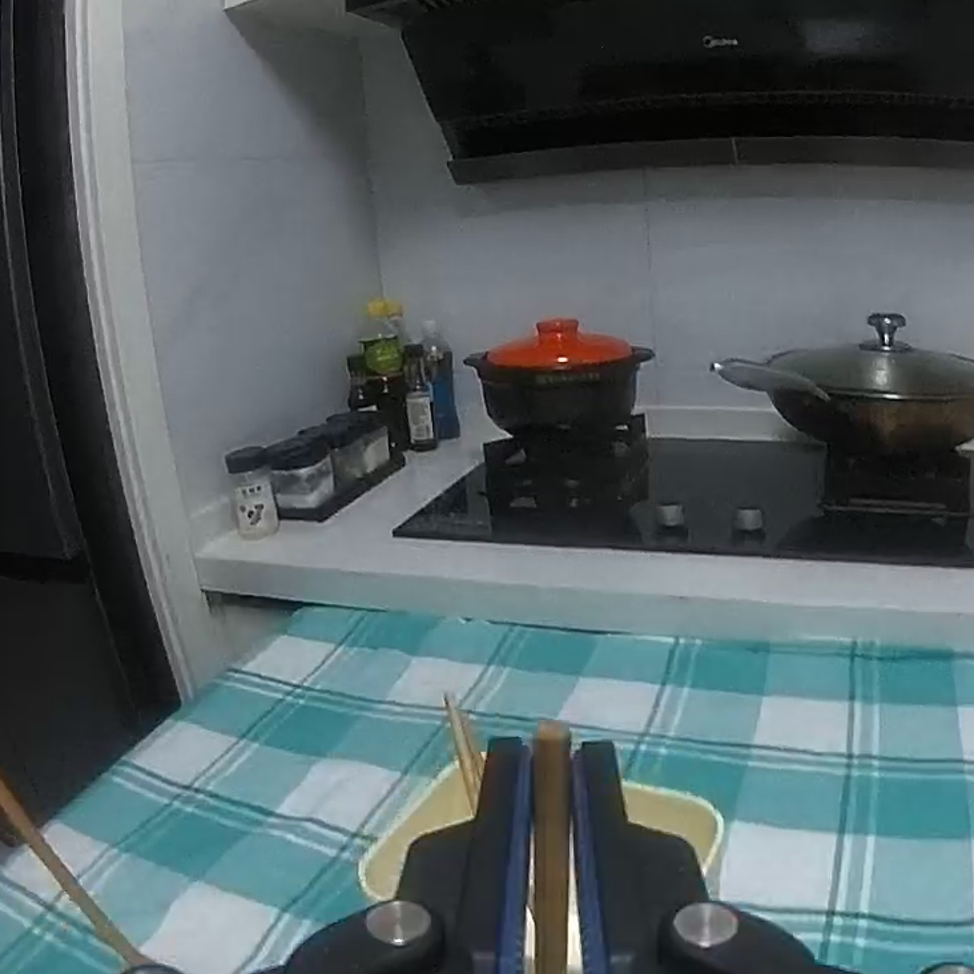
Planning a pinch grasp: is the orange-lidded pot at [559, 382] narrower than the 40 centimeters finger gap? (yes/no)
yes
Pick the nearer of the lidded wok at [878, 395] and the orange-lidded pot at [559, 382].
lidded wok
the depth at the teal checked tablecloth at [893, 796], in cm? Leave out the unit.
55.5
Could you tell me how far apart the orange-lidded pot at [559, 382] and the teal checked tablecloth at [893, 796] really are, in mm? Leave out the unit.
642
